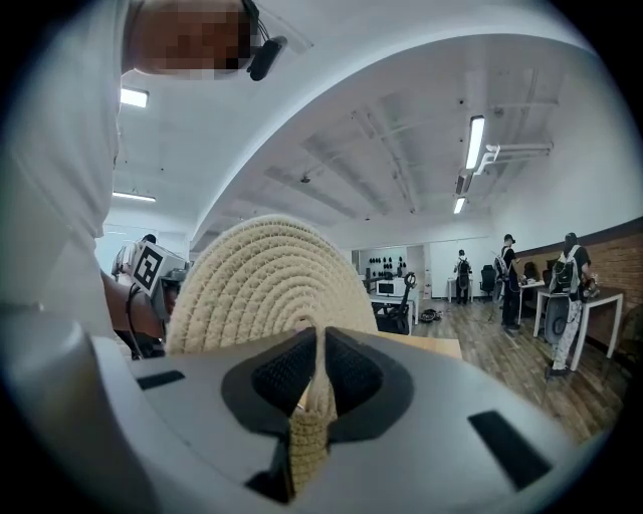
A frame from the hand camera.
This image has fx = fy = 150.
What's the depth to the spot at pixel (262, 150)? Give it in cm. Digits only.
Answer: 104.0
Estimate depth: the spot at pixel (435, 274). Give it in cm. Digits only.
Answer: 475.4
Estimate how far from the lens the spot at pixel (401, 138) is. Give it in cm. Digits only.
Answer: 213.4
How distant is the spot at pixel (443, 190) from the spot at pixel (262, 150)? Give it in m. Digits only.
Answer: 4.888
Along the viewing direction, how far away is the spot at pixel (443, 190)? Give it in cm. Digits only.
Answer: 352.6
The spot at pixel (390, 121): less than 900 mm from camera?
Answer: no
